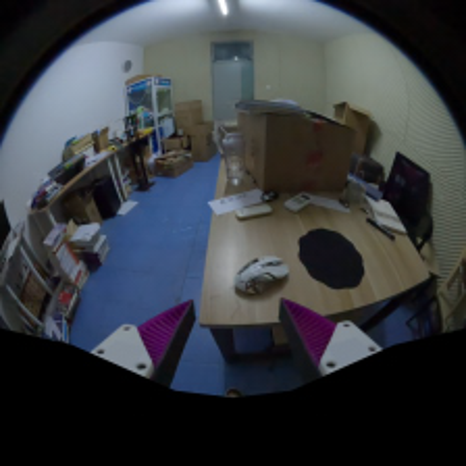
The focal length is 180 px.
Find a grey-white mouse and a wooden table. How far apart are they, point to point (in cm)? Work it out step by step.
Grey-white mouse: at (261, 273), depth ~ 36.5 cm
Wooden table: at (313, 298), depth ~ 35.2 cm
Offset across the image ~ 13.1 cm
Depth offset = 36.5 - 35.2 = 1.3 cm
Distance = sqrt(offset across the image**2 + depth offset**2) = sqrt(13.1**2 + 1.3**2) = 13.2 cm
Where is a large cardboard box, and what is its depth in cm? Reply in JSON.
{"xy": [296, 146], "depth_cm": 57.3}
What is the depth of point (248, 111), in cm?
52.2
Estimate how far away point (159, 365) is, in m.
0.07
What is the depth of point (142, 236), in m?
1.62
